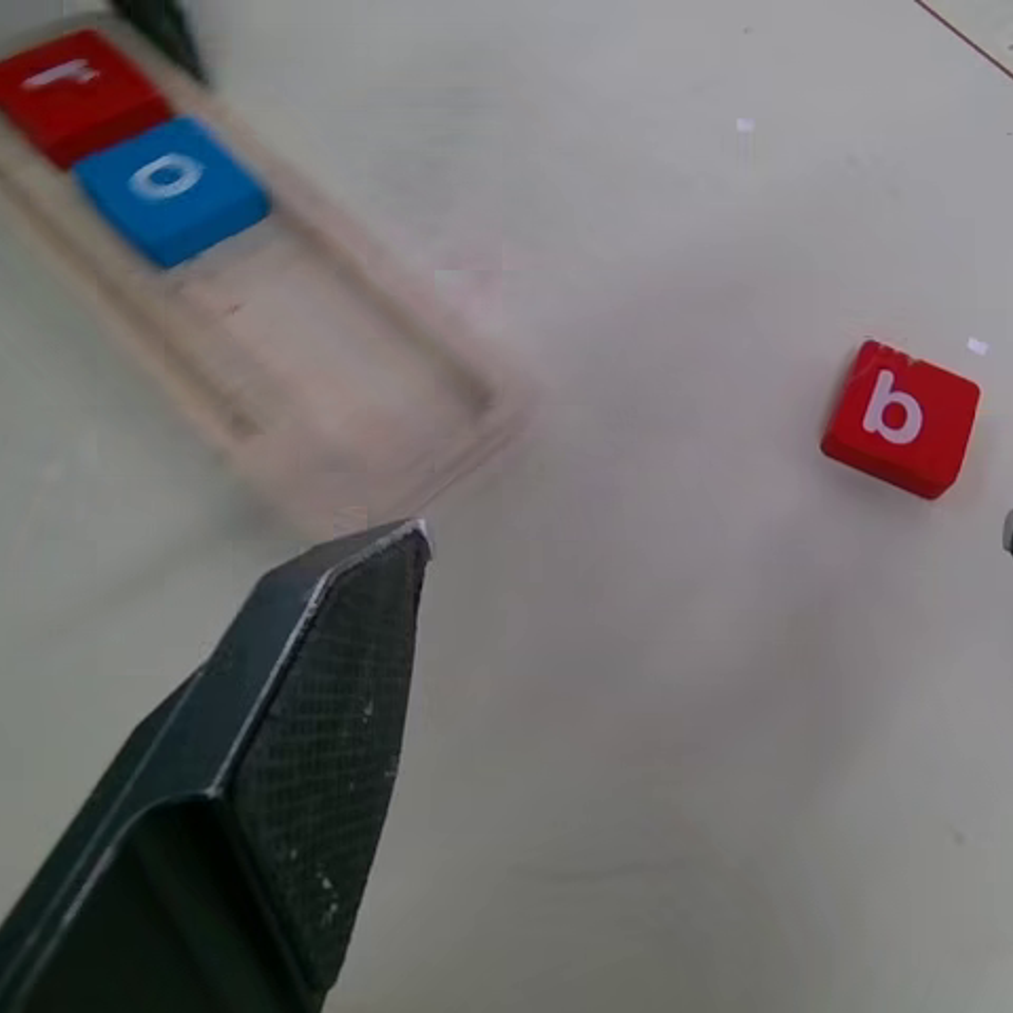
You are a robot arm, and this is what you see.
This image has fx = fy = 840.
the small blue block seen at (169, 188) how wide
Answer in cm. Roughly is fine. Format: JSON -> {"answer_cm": 3}
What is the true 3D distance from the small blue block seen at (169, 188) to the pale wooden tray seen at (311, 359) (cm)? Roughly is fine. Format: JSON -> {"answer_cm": 6}
